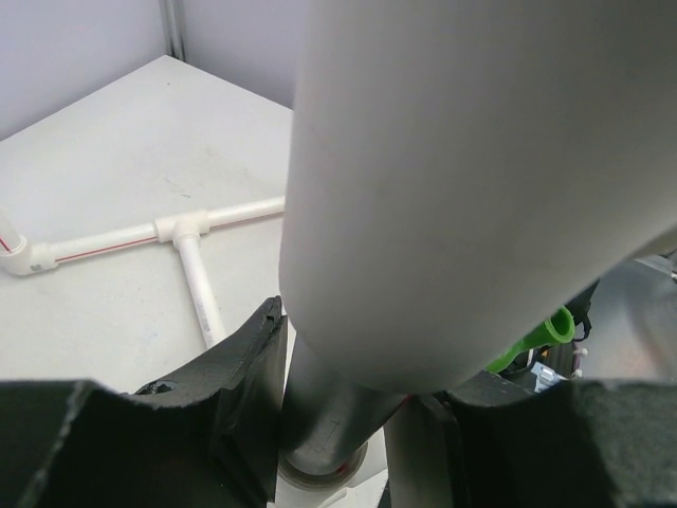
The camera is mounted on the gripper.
### Can you tell me which is farther away, the spot at pixel (342, 323) or the spot at pixel (129, 197)?
The spot at pixel (129, 197).

### Compared to the spot at pixel (446, 372), how much farther from the lens is the spot at pixel (116, 328)? A rough figure will do. Write numbers in words.
Thirty-five centimetres.

### Of the spot at pixel (203, 108) and the spot at pixel (315, 229), which sits deeper in the scene?
The spot at pixel (203, 108).

